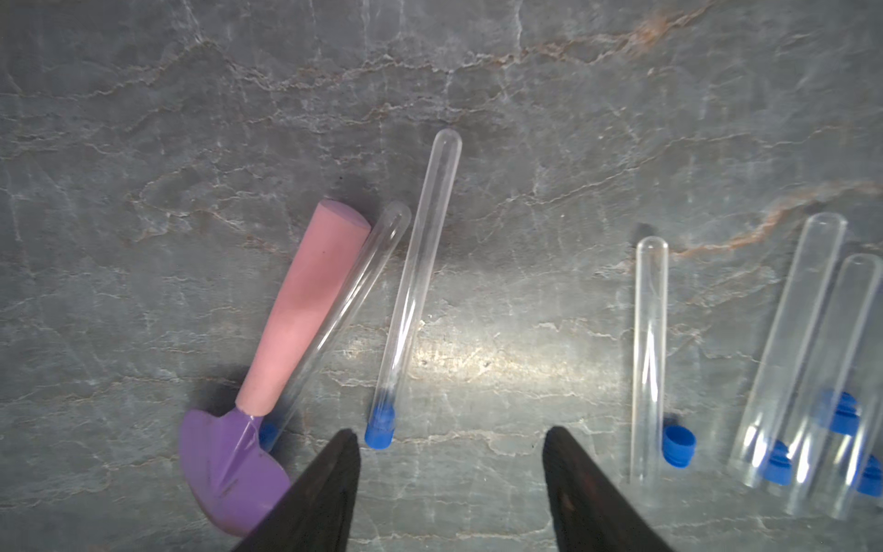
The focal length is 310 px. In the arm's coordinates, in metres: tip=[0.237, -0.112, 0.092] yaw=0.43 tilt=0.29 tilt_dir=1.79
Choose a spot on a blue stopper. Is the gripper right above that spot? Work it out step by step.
Blue stopper: at (679, 439)
Where the gripper would land: (436, 341)
Error right in the image ≈ 0.137 m
Error up in the image ≈ -0.055 m
Image right, in the arm's axes = (cos(yaw), sin(yaw)) = (cos(0.43), sin(0.43)) = (0.909, 0.417)
Image up, in the arm's axes = (-sin(yaw), cos(yaw)) = (-0.417, 0.909)
Move = error right * image right + error up * image up = 0.137 * (0.909, 0.417) + (-0.055) * (-0.417, 0.909) = (0.147, 0.007) m
Goal = tip + move = (0.237, -0.112) + (0.147, 0.007) = (0.384, -0.105) m
Length of the move = sqrt(0.147^2 + 0.007^2) = 0.147 m
Lined up (within 0.02 m)? 0.147 >= 0.02, so no
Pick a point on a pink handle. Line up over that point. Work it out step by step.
Pink handle: at (338, 228)
Where the gripper would land: (436, 341)
Error right in the image ≈ -0.043 m
Error up in the image ≈ 0.059 m
Image right, in the arm's axes = (cos(yaw), sin(yaw)) = (cos(0.43), sin(0.43)) = (0.909, 0.417)
Image up, in the arm's axes = (-sin(yaw), cos(yaw)) = (-0.417, 0.909)
Move = error right * image right + error up * image up = -0.043 * (0.909, 0.417) + 0.059 * (-0.417, 0.909) = (-0.064, 0.036) m
Goal = tip + move = (0.237, -0.112) + (-0.064, 0.036) = (0.173, -0.076) m
Length of the move = sqrt((-0.064)^2 + 0.036^2) = 0.073 m
Lined up to begin with (within 0.02 m)? 0.073 >= 0.02, so no
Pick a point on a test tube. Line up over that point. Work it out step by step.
Test tube: at (449, 144)
Where the gripper would land: (436, 341)
Error right in the image ≈ 0.006 m
Error up in the image ≈ 0.095 m
Image right, in the arm's axes = (cos(yaw), sin(yaw)) = (cos(0.43), sin(0.43)) = (0.909, 0.417)
Image up, in the arm's axes = (-sin(yaw), cos(yaw)) = (-0.417, 0.909)
Move = error right * image right + error up * image up = 0.006 * (0.909, 0.417) + 0.095 * (-0.417, 0.909) = (-0.034, 0.089) m
Goal = tip + move = (0.237, -0.112) + (-0.034, 0.089) = (0.203, -0.023) m
Length of the move = sqrt((-0.034)^2 + 0.089^2) = 0.095 m
Lined up to begin with (within 0.02 m)? 0.095 >= 0.02, so no
